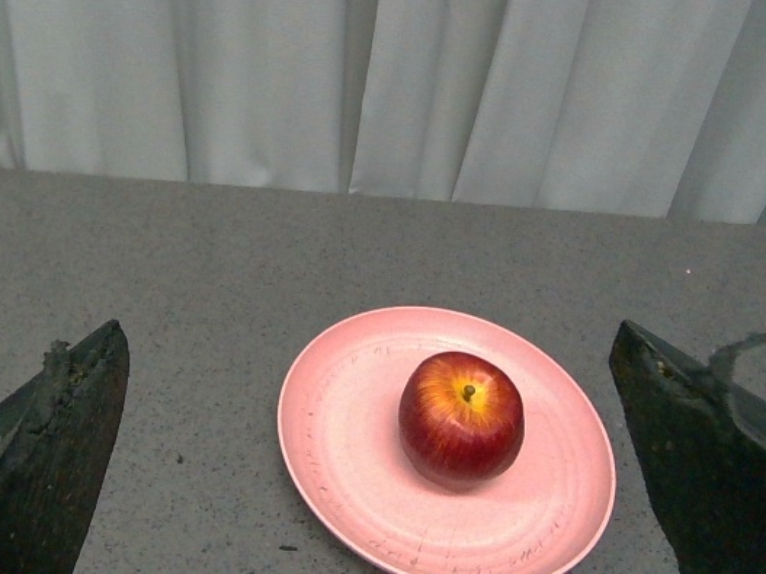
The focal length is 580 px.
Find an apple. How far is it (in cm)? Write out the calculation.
Pixel: (461, 407)
Edge pixels: (431, 479), (489, 364)
Size in pixels = sqrt((489 - 431)^2 + (479 - 364)^2) = 129 px
Real size ≈ 8.0 cm
Distance = focal length * real size / size in pixels = 580 * 8.0 / 129 = 36.0 cm
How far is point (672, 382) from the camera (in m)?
0.083
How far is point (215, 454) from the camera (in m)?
0.397
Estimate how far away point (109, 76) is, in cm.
65.2
